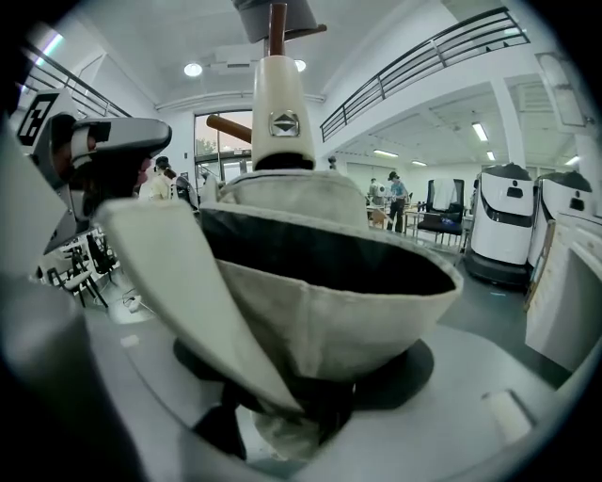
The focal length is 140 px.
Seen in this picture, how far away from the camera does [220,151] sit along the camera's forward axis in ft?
13.90

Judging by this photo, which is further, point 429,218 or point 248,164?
point 248,164

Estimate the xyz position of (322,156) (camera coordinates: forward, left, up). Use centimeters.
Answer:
(489.9, -76.4, 300.7)

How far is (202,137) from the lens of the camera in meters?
3.90

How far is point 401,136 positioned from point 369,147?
1.31 m

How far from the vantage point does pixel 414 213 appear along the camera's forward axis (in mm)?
2098

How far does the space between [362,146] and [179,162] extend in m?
6.29

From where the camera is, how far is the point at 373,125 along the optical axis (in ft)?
8.13

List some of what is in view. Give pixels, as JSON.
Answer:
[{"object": "folded umbrella", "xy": [320, 283]}]

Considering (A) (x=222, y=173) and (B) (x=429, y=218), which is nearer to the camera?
(B) (x=429, y=218)

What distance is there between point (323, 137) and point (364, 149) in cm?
159.5

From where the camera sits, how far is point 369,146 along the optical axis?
409.9cm

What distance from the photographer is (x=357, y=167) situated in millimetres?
5333

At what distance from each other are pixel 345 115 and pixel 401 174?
11.974ft

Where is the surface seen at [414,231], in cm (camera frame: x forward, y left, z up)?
(236.0, -219.8, 11.5)

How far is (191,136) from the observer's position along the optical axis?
3.60 meters

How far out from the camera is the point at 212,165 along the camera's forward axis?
4268 millimetres
